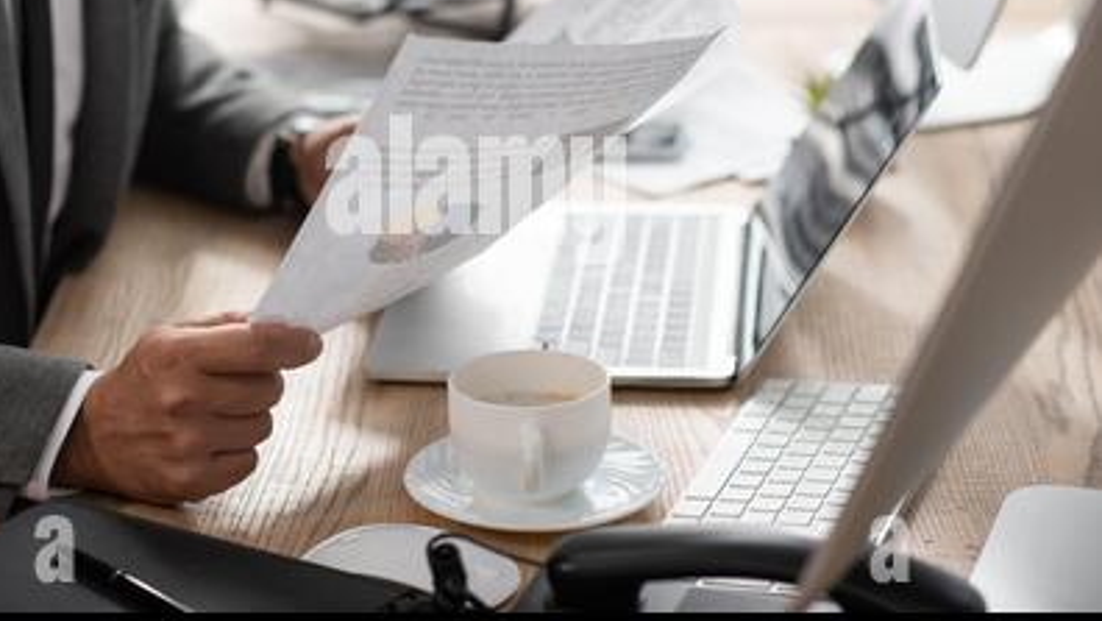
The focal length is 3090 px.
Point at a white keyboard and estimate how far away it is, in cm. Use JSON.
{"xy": [788, 458], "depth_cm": 172.4}
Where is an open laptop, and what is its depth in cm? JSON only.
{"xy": [674, 252], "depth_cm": 204.6}
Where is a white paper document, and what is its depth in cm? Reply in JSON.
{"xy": [460, 162], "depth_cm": 162.5}
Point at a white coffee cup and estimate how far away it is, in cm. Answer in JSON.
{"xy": [530, 424], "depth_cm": 163.7}
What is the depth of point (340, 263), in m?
1.64
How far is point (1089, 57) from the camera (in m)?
1.34
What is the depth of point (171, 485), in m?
1.68
